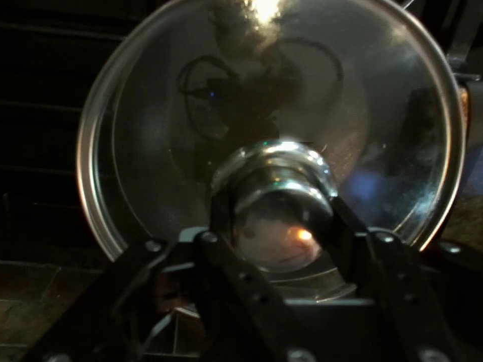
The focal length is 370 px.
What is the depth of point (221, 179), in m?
0.167
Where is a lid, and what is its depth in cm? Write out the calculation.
Pixel: (234, 73)
Endpoints: (80, 132), (459, 116)
Span in pixels = sqrt((459 - 80)**2 + (132 - 116)**2) = 379 px
True span ~ 17.7 cm
Distance = focal length * true span / span in pixels = 370 * 17.7 / 379 = 17.3 cm
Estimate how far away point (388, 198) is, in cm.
19.9
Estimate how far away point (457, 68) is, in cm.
25.8
